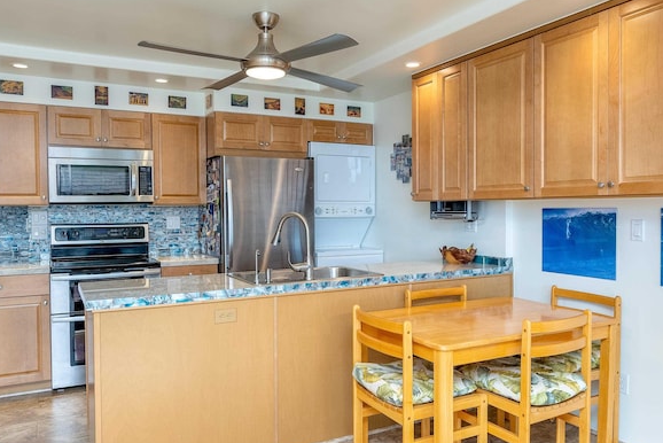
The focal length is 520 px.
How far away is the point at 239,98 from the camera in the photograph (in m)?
4.31

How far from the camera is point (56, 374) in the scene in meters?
3.73

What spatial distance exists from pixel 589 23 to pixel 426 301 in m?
1.69

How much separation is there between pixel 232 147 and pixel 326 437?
2414mm

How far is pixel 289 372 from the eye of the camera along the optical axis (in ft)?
8.95

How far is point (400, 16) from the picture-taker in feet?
9.55

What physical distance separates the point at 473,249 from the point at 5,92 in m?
3.50

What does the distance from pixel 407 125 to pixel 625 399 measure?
255 cm

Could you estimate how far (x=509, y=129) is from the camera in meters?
2.98

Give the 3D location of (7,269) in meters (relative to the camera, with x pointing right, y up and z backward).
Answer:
(-2.22, -0.33, -3.62)

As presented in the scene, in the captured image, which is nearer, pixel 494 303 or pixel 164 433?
pixel 164 433

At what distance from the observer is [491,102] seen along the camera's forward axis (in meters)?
3.09

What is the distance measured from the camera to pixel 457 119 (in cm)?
335

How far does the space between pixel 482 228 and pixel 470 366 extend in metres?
1.35

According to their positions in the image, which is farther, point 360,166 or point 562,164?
point 360,166

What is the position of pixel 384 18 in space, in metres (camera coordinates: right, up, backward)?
(0.30, 1.14, -2.94)

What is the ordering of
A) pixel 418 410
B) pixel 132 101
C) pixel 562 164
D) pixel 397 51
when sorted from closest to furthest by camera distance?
pixel 418 410
pixel 562 164
pixel 397 51
pixel 132 101

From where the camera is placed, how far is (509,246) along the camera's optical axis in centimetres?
343

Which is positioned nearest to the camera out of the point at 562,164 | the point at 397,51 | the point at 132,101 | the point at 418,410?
the point at 418,410

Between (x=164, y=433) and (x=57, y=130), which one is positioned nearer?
(x=164, y=433)

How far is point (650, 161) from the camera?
7.46 feet

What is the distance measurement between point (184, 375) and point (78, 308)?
174cm

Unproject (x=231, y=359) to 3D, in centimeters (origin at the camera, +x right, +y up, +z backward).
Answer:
(-49, -68, -257)
